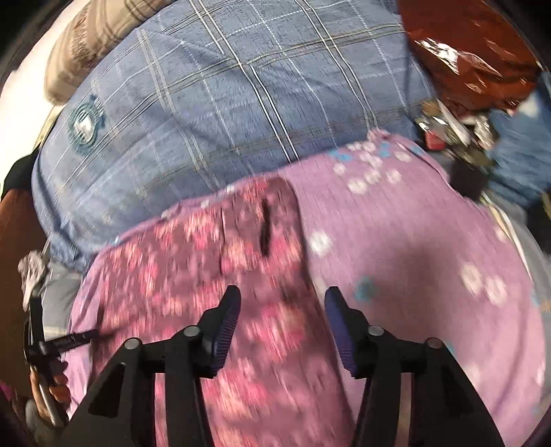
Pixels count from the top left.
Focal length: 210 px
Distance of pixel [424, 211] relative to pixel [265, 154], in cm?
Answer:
Close to 25.1 centimeters.
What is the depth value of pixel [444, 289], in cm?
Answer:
That's 13.9 centimeters.
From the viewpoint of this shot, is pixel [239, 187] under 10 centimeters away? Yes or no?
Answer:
no
